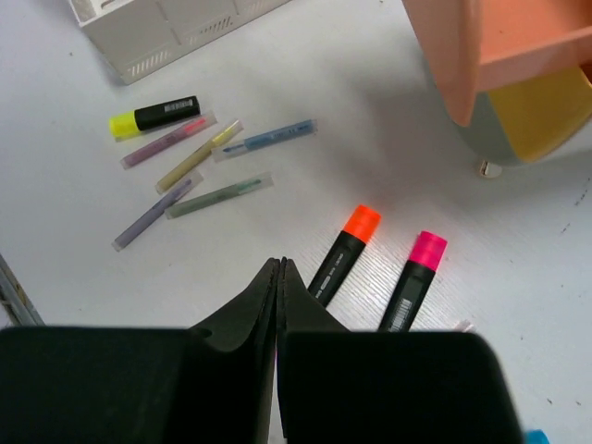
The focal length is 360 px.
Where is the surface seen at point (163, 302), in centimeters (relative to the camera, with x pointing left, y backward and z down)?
(13.3, -36.1, 7.6)

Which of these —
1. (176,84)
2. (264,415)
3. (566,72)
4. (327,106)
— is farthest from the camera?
(176,84)

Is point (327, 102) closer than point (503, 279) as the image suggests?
No

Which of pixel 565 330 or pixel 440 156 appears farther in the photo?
pixel 440 156

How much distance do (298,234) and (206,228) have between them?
0.097 metres

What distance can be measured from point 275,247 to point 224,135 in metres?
0.142

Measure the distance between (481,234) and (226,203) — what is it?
10.13 inches

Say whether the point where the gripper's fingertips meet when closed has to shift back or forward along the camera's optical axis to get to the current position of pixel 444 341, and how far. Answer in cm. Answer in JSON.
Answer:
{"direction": "back", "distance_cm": 11.6}

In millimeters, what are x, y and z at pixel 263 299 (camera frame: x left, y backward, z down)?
(9, -101, 20)

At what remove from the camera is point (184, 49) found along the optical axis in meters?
0.447

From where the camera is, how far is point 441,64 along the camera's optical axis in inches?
7.62

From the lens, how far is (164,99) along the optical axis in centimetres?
43.8

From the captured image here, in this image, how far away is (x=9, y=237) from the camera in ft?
1.332

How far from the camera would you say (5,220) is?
1.356ft

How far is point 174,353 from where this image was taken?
3.3 centimetres

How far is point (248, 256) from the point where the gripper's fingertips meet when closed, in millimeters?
220

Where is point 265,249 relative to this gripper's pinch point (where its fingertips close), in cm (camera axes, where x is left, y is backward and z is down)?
(2.4, -21.6, 0.5)

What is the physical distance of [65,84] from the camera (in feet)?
1.525

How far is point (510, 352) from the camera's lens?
1.021ft

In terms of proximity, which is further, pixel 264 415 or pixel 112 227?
pixel 112 227

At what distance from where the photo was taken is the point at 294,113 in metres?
0.410

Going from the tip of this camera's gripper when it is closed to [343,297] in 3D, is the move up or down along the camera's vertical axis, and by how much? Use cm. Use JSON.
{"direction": "down", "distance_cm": 4.9}

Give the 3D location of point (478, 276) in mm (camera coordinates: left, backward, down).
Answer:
(-169, -334, 45)

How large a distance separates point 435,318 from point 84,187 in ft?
1.315

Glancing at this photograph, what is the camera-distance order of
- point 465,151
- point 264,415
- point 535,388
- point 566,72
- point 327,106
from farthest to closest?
point 327,106, point 465,151, point 535,388, point 566,72, point 264,415

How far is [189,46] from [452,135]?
1.087 ft

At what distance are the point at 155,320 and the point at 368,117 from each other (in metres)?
0.308
